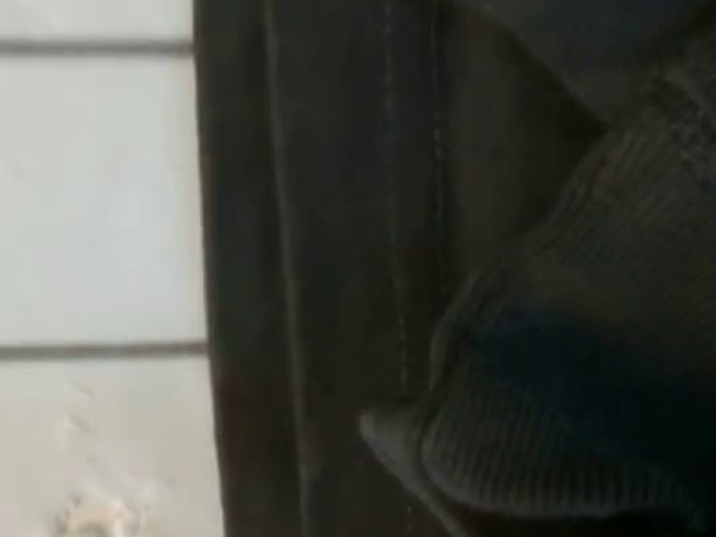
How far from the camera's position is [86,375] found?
5.79 inches

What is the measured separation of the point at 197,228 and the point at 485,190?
0.03m

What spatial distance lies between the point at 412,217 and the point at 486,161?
0.01 meters

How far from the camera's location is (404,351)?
0.486 ft

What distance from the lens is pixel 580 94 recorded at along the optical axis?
140 millimetres

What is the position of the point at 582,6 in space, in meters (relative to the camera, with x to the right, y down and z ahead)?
(0.024, -0.029, 0.137)

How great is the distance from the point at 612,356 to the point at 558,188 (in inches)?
0.87

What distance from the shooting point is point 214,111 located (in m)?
0.14

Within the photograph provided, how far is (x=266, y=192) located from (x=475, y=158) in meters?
0.03

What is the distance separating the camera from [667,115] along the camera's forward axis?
0.433 feet

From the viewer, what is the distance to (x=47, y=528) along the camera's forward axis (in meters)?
0.15

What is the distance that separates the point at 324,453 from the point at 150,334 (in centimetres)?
2.7

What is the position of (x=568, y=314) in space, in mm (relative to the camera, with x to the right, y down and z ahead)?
(22, 5, 133)

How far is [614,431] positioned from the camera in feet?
0.43

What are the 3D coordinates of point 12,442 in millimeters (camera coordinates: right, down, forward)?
(-43, 22, 148)

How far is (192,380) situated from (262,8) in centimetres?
4.6

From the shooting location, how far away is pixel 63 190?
0.14 meters

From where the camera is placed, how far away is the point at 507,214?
0.476ft
